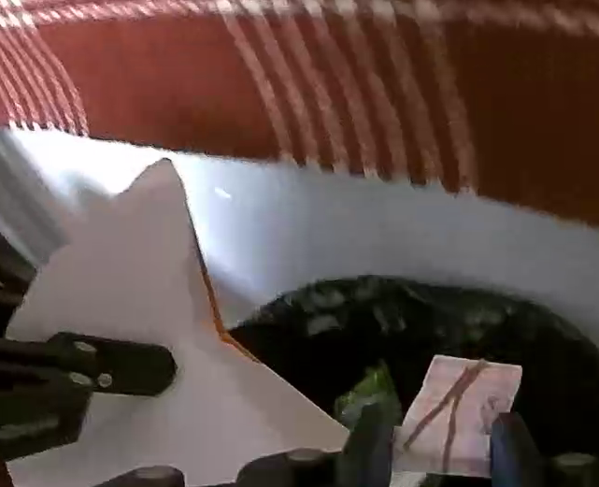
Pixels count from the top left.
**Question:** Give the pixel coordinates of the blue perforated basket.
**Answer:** This photo doesn't show any blue perforated basket.

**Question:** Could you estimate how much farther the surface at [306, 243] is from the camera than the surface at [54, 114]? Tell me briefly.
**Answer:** The surface at [306, 243] sits 7.4cm further back.

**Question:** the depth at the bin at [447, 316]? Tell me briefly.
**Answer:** Around 33.5cm.

